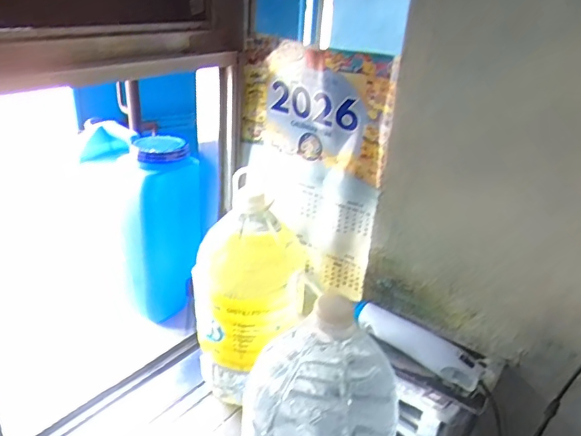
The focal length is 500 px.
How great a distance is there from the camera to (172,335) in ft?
3.93

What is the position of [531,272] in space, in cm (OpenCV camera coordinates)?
(35.7, 8.1, 73.6)

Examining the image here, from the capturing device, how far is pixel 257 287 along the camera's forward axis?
856 millimetres

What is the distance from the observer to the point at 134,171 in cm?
107.5

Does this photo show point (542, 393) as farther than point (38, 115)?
No

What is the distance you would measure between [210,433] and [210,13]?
790 millimetres

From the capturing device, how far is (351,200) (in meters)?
0.88

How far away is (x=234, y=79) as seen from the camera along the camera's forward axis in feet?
3.08

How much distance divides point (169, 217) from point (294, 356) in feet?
2.02

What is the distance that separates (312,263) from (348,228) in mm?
120

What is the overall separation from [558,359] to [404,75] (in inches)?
18.11

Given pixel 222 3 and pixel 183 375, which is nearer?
pixel 222 3

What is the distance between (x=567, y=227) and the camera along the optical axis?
0.64 metres

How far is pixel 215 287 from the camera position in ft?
2.83

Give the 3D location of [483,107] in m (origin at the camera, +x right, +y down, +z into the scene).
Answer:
(0.271, -0.155, 0.696)

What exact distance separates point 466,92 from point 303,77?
27.7 centimetres

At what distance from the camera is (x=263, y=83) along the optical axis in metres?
0.94

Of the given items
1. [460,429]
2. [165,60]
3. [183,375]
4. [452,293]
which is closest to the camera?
[460,429]

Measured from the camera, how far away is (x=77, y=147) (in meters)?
1.19

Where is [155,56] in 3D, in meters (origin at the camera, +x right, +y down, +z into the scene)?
(-0.241, -0.288, 0.885)

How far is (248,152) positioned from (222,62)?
7.23 inches

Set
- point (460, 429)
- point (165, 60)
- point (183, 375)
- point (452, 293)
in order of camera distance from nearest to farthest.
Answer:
1. point (460, 429)
2. point (452, 293)
3. point (165, 60)
4. point (183, 375)

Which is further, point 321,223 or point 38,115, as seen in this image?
point 38,115
